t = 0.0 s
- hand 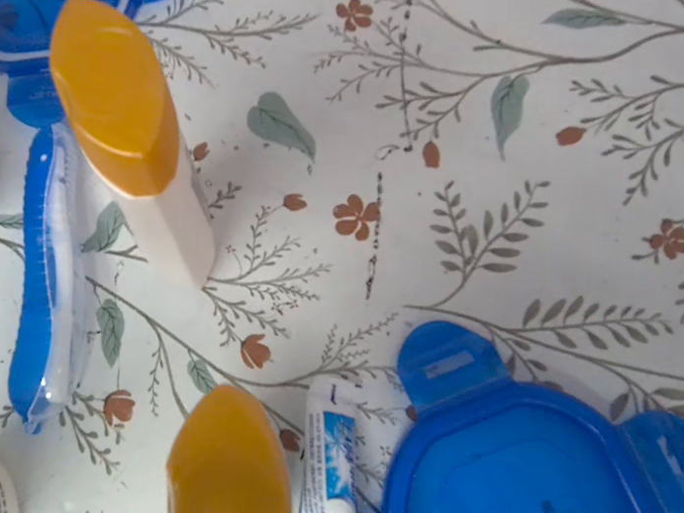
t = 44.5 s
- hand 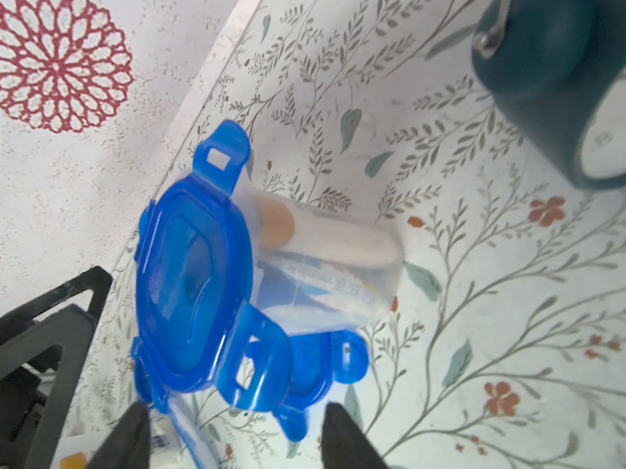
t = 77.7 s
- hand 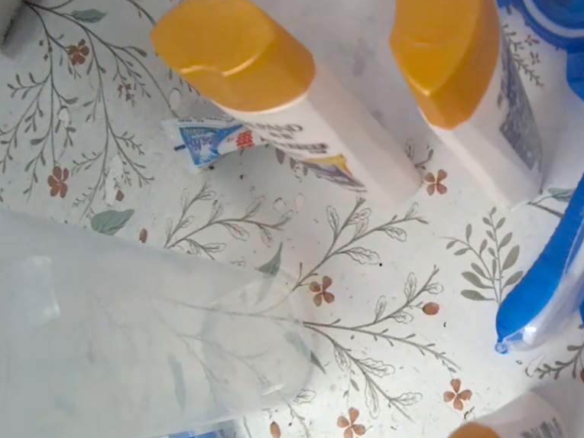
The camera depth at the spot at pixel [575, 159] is 20.3 centimeters.
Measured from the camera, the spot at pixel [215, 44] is 15.7 centimeters away.
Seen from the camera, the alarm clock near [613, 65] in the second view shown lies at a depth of 12.5 centimeters.
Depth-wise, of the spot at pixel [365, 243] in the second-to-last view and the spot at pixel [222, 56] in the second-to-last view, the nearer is the spot at pixel [365, 243] in the second-to-last view.
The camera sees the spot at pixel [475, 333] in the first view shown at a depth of 25.3 centimeters.
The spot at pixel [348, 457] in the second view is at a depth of 8.0 centimeters.
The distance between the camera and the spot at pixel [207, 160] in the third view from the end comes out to 25.9 centimeters.
